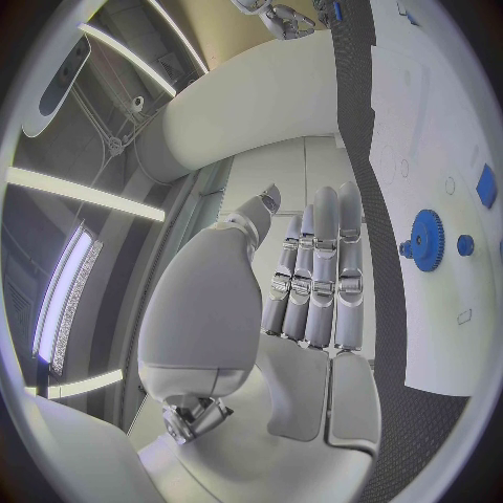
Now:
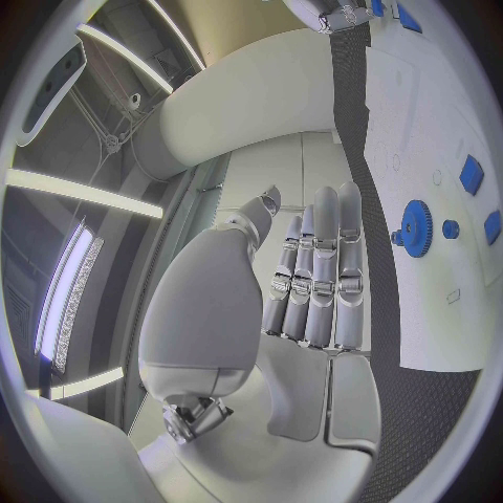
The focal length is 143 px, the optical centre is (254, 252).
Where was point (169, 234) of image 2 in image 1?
[171, 237]
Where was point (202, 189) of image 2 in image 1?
[205, 192]
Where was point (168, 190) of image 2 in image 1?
[170, 193]
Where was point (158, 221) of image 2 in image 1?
[160, 224]
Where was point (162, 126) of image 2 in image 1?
[165, 129]
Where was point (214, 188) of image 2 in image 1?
[216, 192]
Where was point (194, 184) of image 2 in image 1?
[196, 188]
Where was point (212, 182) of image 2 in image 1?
[214, 187]
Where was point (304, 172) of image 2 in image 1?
[307, 177]
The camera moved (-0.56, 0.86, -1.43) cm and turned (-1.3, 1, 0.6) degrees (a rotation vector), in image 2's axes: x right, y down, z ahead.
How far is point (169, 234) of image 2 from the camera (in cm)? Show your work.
Match in image 1: (171, 237)
Lens distortion: too large to triangulate
Depth by eye ≈ 173.6 cm
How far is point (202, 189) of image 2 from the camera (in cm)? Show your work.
Match in image 1: (205, 192)
Lens distortion: too large to triangulate
Depth by eye ≈ 220.7 cm
